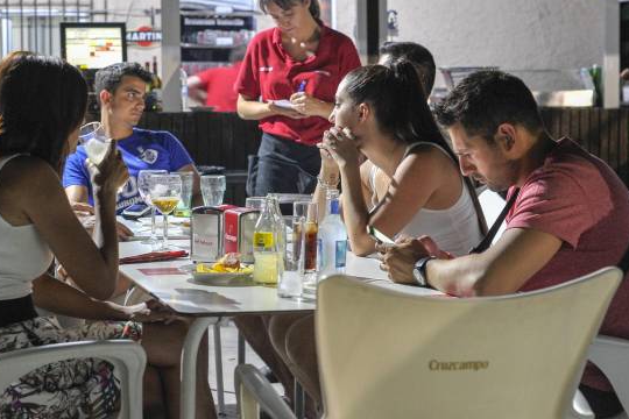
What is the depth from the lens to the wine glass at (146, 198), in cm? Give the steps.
Edge pixels: (155, 170), (154, 245)
Physical size across the view ≈ 23.2 cm
Size in pixels = sqrt((155 - 154)^2 + (245 - 170)^2) = 75 px
Focal length ≈ 990 px
Depth = focal length * physical size / size in pixels = 990 * 23.2 / 75 = 306.2 cm
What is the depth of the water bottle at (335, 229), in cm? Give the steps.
Edge pixels: (333, 190), (333, 274)
Physical size across the view ≈ 19.7 cm
Size in pixels = 274 - 190 = 84 px
Depth = focal length * physical size / size in pixels = 990 * 19.7 / 84 = 232.2 cm
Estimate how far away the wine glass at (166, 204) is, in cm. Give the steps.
Edge pixels: (165, 173), (165, 246)
Physical size across the view ≈ 22.0 cm
Size in pixels = 246 - 173 = 73 px
Depth = focal length * physical size / size in pixels = 990 * 22.0 / 73 = 298.4 cm
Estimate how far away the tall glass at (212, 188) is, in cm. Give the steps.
Edge pixels: (212, 174), (212, 206)
Physical size across the view ≈ 10.6 cm
Size in pixels = 206 - 174 = 32 px
Depth = focal length * physical size / size in pixels = 990 * 10.6 / 32 = 327.9 cm
